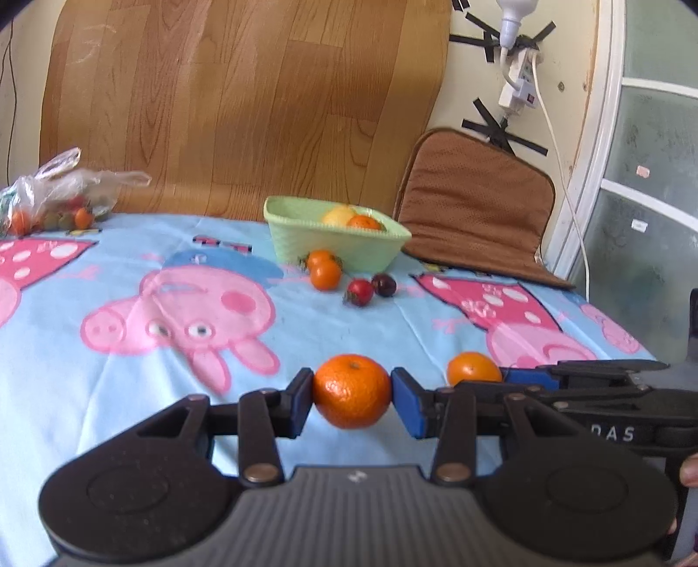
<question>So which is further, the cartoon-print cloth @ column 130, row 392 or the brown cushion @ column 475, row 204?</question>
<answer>The brown cushion</answer>
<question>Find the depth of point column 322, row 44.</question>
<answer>39.8 centimeters</answer>
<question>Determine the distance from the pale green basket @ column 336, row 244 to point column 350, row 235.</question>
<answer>1.8 centimeters</answer>
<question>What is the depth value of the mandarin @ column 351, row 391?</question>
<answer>13.5 centimeters</answer>
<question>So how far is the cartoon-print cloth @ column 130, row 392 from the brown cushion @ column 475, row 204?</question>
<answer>62.1 centimeters</answer>
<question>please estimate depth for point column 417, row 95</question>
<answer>46.8 centimeters</answer>
